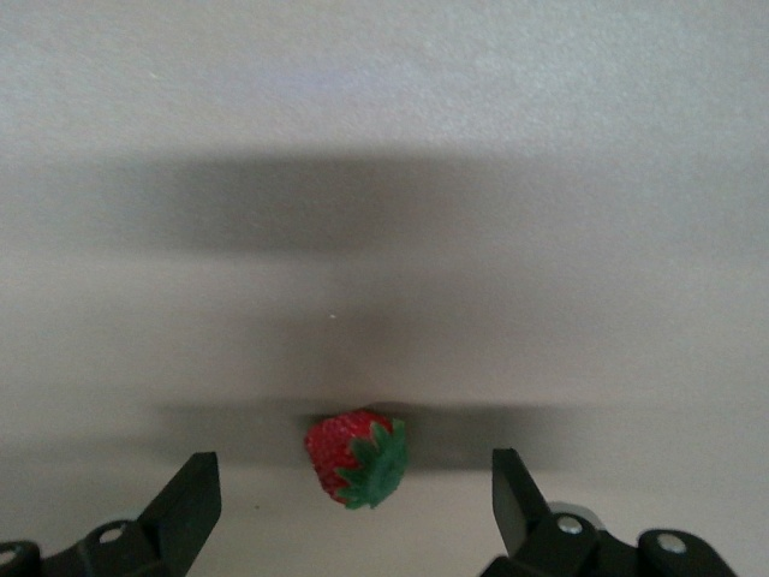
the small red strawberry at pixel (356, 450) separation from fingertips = 1.5 cm
